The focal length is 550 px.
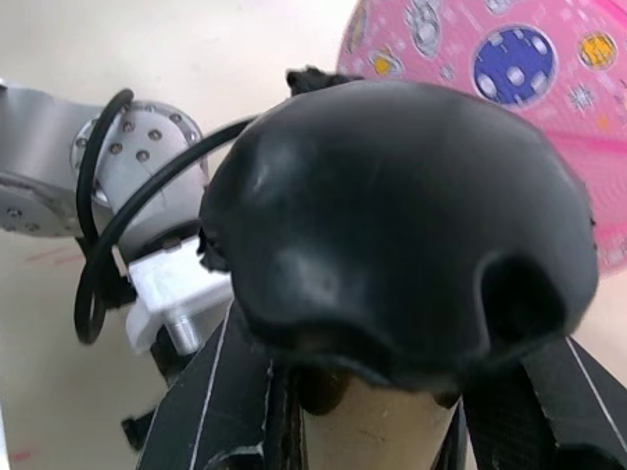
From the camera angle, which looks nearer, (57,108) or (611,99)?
(611,99)

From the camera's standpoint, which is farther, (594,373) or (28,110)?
(28,110)

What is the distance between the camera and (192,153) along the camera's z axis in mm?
201

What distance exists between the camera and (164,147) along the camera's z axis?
232mm

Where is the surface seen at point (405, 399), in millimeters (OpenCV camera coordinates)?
(12, 21, 68)

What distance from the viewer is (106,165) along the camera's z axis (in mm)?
227

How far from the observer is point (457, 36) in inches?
7.57

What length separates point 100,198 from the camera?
0.226 meters

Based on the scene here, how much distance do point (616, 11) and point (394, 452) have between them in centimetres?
17.2

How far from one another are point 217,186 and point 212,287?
12.8 cm

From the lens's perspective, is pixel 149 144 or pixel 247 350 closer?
pixel 247 350

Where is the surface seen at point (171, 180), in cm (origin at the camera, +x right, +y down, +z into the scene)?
(-5.5, -2.1, 20.7)

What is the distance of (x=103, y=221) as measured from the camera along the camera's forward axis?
22.9 centimetres

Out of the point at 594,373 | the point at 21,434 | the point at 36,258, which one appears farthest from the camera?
the point at 36,258

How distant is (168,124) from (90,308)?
8.6 centimetres

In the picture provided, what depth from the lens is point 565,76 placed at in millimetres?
180

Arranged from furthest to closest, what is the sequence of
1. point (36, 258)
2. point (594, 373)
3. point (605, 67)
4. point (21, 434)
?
point (36, 258) → point (21, 434) → point (605, 67) → point (594, 373)

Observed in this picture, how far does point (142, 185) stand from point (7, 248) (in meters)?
0.154

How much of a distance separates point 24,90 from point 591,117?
0.760 ft

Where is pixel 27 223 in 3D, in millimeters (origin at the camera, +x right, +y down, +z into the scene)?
(-126, -5, 236)

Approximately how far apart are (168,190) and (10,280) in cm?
14.0

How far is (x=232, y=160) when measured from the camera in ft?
0.215

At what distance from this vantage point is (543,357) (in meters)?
0.069
